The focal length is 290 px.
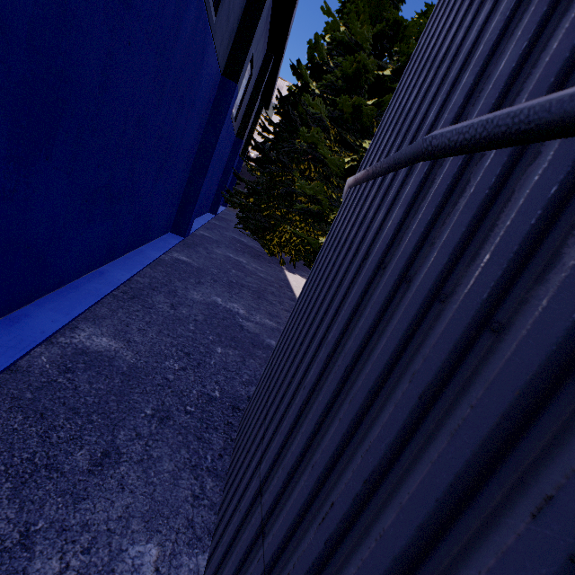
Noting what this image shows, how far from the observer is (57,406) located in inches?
98.9

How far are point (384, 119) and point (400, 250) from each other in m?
1.77

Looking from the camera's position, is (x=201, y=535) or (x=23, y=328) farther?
(x=23, y=328)

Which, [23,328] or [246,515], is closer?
[246,515]

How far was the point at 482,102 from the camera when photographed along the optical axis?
958 mm

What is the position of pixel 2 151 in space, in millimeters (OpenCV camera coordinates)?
(-2324, -1109, 2342)

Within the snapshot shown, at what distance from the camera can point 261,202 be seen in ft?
40.3

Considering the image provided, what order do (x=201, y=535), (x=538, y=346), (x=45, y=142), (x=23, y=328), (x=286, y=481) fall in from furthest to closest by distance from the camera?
(x=23, y=328) > (x=45, y=142) > (x=201, y=535) > (x=286, y=481) > (x=538, y=346)

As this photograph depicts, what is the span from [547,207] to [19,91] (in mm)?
3464

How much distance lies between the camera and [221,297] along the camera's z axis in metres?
6.42

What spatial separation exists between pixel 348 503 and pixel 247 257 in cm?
1096

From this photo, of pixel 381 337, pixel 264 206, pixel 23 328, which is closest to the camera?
pixel 381 337

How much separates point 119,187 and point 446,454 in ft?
18.0

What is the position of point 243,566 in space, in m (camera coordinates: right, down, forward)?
(-0.21, 1.33, 1.37)

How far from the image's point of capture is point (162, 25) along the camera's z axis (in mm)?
4078

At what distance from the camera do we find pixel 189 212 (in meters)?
9.64

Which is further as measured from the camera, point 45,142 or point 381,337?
point 45,142

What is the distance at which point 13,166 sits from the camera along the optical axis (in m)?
2.51

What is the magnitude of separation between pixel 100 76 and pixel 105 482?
3.99 meters

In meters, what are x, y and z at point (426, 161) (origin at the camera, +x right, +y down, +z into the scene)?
(0.56, -0.51, 1.15)

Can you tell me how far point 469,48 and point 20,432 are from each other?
3637 mm

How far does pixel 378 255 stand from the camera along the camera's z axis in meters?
1.24

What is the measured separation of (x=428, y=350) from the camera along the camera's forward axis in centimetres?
80
